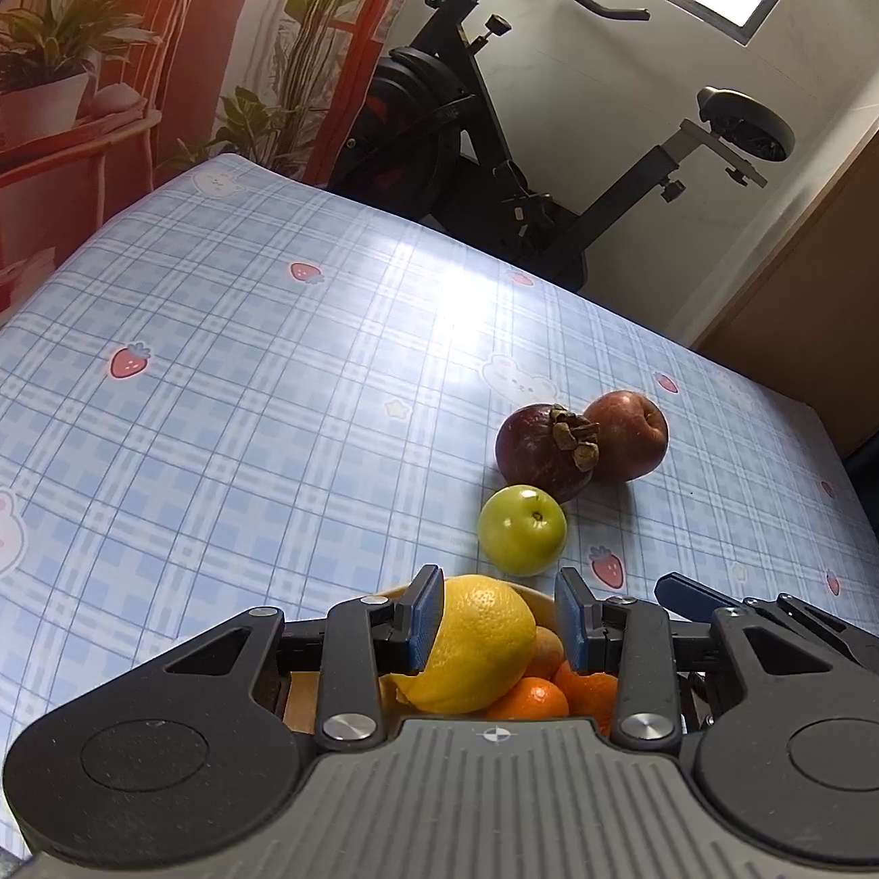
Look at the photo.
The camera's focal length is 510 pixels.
If a hand at the photo's centre retreats from the red apple at (x=634, y=435), does it go right or left?
Answer: Left
Turn this picture through a full turn: is the red apple at (x=634, y=435) then on the right or left of it?
Answer: Right
